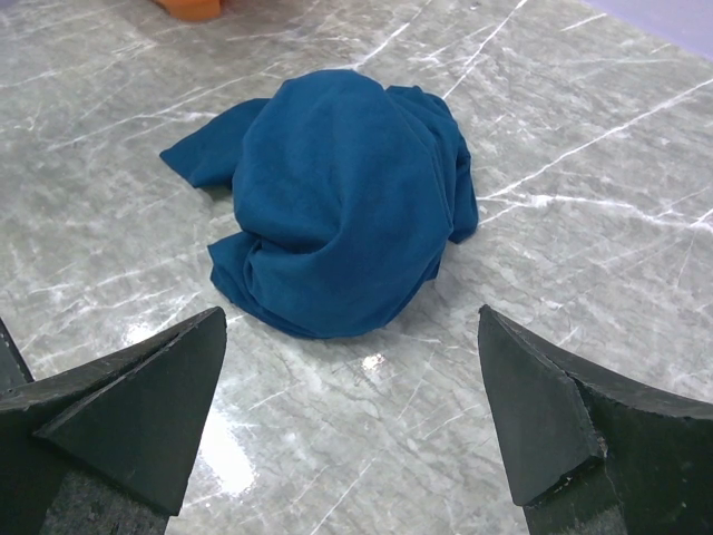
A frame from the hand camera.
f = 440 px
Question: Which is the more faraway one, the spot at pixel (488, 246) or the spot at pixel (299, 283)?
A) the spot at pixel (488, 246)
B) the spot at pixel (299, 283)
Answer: A) the spot at pixel (488, 246)

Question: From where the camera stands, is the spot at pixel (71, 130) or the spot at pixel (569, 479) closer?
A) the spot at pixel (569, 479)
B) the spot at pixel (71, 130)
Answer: A) the spot at pixel (569, 479)

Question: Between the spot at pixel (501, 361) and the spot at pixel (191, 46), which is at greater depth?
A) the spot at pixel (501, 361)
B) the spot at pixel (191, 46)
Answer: B) the spot at pixel (191, 46)

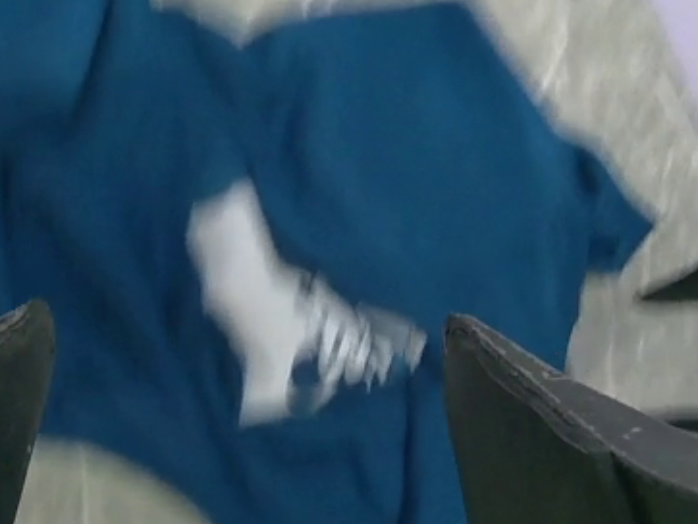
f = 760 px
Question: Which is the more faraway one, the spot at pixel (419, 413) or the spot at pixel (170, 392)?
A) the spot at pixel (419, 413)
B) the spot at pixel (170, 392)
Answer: A) the spot at pixel (419, 413)

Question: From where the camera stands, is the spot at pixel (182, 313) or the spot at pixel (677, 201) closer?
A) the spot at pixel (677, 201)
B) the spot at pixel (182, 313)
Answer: B) the spot at pixel (182, 313)

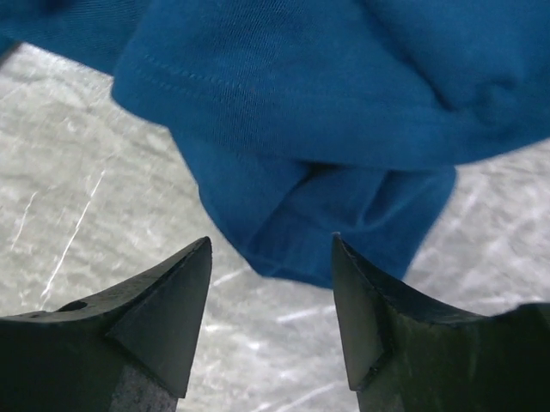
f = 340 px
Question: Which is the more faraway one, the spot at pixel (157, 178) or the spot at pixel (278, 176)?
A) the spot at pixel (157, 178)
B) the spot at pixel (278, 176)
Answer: A) the spot at pixel (157, 178)

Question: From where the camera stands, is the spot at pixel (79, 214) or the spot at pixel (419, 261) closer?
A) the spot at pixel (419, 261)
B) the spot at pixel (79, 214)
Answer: B) the spot at pixel (79, 214)

